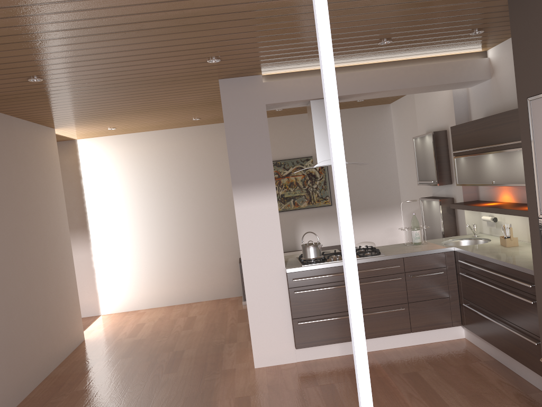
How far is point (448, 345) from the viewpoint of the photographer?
4.40 metres

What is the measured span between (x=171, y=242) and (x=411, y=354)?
4.15 m

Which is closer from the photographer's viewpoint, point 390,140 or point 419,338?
point 419,338

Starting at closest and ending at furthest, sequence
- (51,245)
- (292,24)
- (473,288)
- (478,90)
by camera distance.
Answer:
(292,24) → (473,288) → (478,90) → (51,245)

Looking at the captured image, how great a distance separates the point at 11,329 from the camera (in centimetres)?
428

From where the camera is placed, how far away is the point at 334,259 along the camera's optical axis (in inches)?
174

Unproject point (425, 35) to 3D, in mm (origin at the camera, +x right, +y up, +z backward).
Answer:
(1206, 1305, -3657)

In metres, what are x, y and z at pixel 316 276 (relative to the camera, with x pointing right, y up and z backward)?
(0.42, -0.67, -4.33)

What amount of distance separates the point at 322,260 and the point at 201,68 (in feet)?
6.67

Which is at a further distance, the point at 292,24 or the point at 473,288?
the point at 473,288

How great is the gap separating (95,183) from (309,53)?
15.0ft

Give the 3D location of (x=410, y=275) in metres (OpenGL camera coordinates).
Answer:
(1.30, -0.67, -4.38)

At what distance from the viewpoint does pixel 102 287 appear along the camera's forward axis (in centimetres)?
720

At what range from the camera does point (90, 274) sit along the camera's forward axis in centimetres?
718

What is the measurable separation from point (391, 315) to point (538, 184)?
1.92 m

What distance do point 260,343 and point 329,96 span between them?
3.80m

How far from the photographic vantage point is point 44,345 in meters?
4.89

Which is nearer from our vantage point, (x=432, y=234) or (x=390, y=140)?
(x=432, y=234)

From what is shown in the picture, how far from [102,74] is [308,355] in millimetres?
3050

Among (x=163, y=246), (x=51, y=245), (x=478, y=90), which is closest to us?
(x=478, y=90)

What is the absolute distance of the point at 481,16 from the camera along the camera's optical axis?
3.34 metres

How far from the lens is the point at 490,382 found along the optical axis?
3575 millimetres

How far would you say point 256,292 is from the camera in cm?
438
